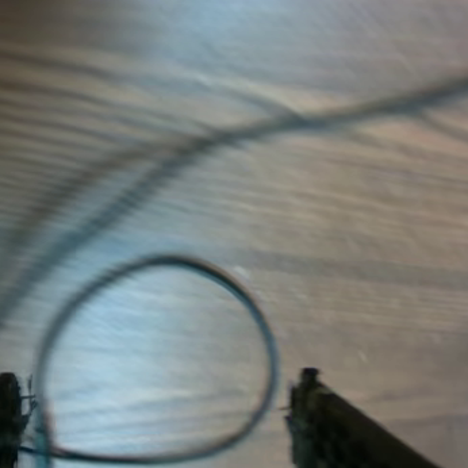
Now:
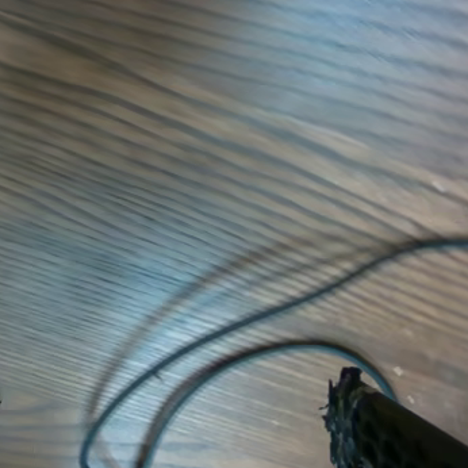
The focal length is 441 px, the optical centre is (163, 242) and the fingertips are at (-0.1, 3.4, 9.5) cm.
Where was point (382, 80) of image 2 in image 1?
out of view
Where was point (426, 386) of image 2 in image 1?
[270, 277]
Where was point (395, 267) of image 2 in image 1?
[199, 172]
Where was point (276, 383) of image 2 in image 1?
[134, 309]
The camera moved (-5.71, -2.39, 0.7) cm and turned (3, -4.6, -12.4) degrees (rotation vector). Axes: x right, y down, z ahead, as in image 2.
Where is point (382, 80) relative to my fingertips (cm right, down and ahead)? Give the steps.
Match in image 1: out of view, so can't triangulate
Depth by eye ~ 13.9 cm
Right of the camera = (x - centre x) * depth / focal length = (382 - 163) * 13.9 / 441 = 6.9 cm
Down from the camera = (y - centre y) * depth / focal length = (80 - 242) * 13.9 / 441 = -5.1 cm
Offset = (right, down, depth) - fingertips = (6.9, -5.1, 13.9) - (-0.1, 3.4, 9.5) = (7.0, -8.5, 4.4) cm
Would closing now pinch that exact spot? no
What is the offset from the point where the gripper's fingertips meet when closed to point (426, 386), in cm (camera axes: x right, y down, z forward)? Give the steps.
Match in image 1: (270, 277)
Lens distortion: small
Corrected for the turn = (270, 277) rotated by (-3, 4.6, 12.4) degrees = (296, 328)
Disparity in x = 296 - 426 = -130 px
Pixels from centre = 296 - 163 = 133 px
Depth = (focal length * move right - pixels from centre * move ahead) / disparity = (441 * (-5.71) - 133 * 0.7) / (-130) = (-2518.11 - 93.1) / (-130) = -2611.21 / (-130) = 20.1 cm
Right of the camera = (x - centre x) * depth / focal length = (426 - 163) * 20.1 / 441 = 12.0 cm
Down from the camera = (y - centre y) * depth / focal length = (386 - 242) * 20.1 / 441 = 6.6 cm
Offset = (right, down, depth) - fingertips = (12.0, 6.6, 20.1) - (-0.1, 3.4, 9.5) = (12.1, 3.2, 10.6) cm
Would closing now pinch that exact spot? no
